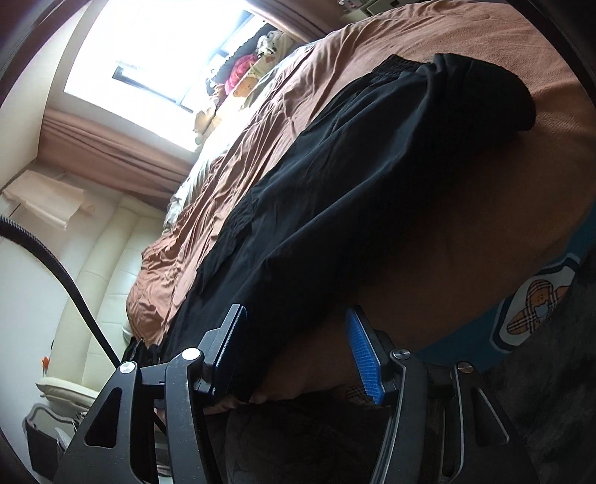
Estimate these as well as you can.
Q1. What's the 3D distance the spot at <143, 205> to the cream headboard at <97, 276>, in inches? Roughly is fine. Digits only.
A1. 31

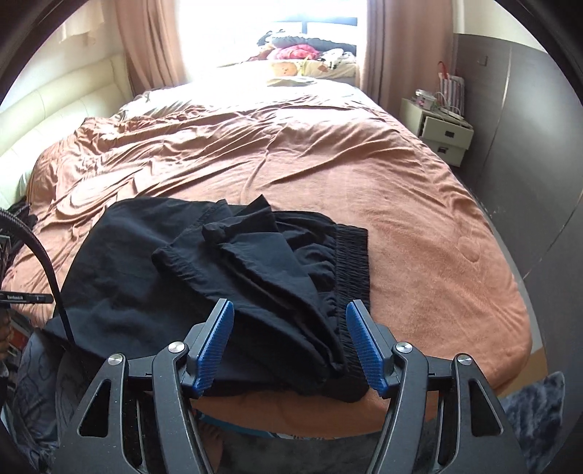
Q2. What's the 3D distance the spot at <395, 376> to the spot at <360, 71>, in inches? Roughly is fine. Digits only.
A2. 65

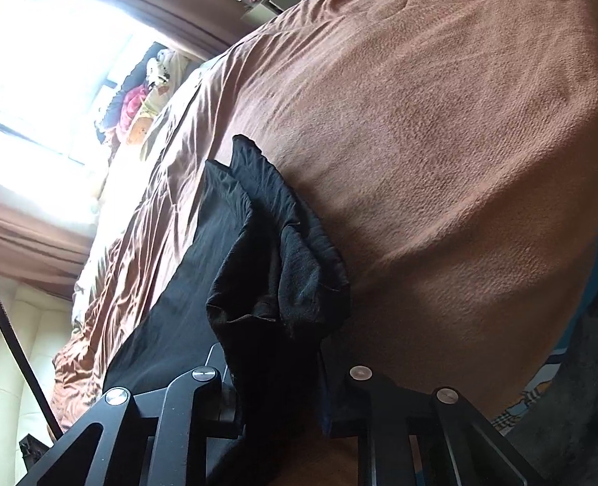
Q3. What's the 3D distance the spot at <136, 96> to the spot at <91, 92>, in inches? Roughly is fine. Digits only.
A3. 31

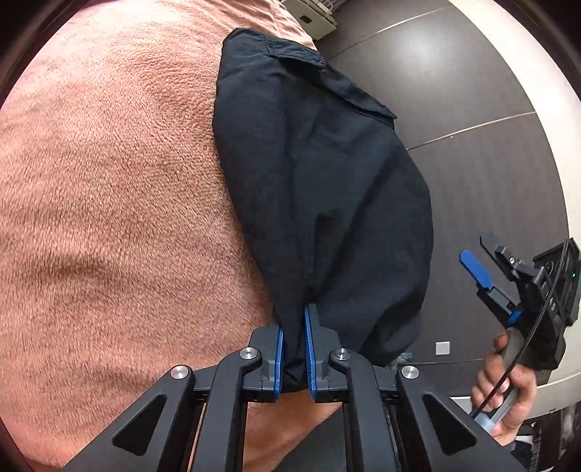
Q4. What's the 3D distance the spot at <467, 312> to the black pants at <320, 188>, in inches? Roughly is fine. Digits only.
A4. 44

